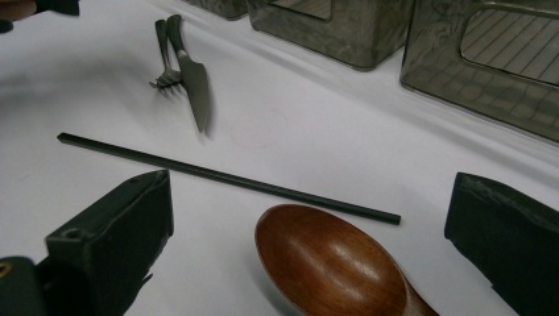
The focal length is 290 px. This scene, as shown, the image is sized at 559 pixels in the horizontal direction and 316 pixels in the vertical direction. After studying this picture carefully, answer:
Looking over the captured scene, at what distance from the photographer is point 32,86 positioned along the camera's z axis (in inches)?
11.25

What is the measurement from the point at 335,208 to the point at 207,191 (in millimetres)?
72

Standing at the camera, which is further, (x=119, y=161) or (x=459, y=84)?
(x=119, y=161)

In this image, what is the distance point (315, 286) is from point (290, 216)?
0.030 m

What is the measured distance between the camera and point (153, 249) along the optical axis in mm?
79

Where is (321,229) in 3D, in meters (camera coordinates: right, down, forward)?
(0.018, 0.030, 0.120)

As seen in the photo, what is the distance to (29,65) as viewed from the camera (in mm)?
321

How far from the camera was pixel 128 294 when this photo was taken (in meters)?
0.068

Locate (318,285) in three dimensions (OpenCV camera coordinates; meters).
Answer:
(0.015, 0.048, 0.108)

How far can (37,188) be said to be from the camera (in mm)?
185

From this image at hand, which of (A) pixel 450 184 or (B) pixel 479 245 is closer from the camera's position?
(B) pixel 479 245

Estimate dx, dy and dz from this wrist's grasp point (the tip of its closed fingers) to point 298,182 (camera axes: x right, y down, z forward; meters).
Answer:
(0.002, 0.007, 0.045)

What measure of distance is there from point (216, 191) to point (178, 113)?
87 mm

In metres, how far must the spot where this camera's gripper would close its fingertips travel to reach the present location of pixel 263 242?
0.033

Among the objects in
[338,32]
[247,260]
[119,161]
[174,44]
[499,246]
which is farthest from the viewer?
[174,44]

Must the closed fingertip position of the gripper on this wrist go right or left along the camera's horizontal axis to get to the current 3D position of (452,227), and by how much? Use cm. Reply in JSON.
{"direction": "right", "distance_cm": 4.0}

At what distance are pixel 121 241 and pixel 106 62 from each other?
11.68 inches

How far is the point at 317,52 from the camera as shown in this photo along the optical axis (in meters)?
0.247

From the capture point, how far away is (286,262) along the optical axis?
114mm

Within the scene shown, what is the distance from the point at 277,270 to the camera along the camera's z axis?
4.43 inches

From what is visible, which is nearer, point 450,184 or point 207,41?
point 450,184

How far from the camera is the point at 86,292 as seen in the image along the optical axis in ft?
0.187

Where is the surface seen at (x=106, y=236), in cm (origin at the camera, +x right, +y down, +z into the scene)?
(-3.7, 1.7, 6.0)

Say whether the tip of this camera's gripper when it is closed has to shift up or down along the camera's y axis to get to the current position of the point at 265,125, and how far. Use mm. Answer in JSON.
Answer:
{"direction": "up", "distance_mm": 28}

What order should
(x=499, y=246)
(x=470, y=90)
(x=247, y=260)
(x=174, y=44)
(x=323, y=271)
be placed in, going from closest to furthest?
(x=499, y=246)
(x=323, y=271)
(x=247, y=260)
(x=470, y=90)
(x=174, y=44)

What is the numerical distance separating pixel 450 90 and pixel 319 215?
122mm

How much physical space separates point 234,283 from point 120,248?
72 millimetres
